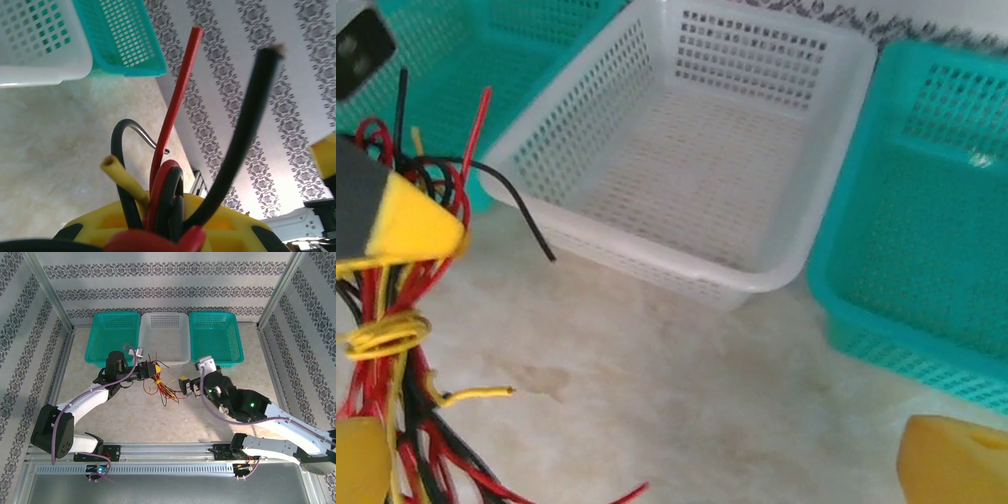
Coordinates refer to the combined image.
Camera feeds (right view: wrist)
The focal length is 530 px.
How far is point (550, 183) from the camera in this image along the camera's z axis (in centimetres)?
49.2

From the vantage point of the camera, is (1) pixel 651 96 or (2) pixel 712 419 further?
(1) pixel 651 96

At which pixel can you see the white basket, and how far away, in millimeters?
(709,144), 582 millimeters

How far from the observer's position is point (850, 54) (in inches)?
21.33

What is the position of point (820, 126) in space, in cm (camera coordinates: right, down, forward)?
(15.2, -13.0, 54.9)

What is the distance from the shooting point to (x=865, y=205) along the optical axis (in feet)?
1.756

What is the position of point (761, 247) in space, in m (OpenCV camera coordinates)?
(0.082, -0.004, 0.494)

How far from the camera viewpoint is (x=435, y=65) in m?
0.652

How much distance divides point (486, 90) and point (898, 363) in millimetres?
352

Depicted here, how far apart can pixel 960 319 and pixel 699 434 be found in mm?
246

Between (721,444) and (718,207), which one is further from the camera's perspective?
(718,207)

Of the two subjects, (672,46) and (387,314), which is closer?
(387,314)

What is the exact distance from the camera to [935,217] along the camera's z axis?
0.532 metres

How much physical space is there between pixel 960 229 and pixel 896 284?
103 mm

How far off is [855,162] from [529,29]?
47.5 cm

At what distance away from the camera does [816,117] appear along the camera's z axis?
588 millimetres

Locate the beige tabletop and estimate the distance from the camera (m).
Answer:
(748, 373), 0.431 m

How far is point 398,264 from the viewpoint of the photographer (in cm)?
21.9

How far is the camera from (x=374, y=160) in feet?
0.661
